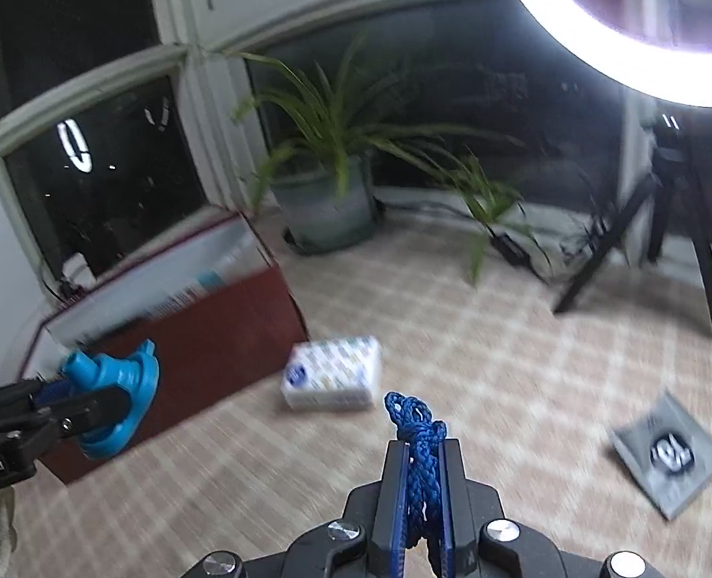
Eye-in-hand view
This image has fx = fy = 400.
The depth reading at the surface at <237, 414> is 33.2 centimeters.
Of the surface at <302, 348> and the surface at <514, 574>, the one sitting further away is the surface at <302, 348>.
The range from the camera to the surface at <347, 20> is 50.2 centimeters.
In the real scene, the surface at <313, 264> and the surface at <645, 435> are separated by 42.3 centimeters, point to point.
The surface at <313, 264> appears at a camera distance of 52.5 centimeters.
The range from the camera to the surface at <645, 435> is 20.5 centimeters.
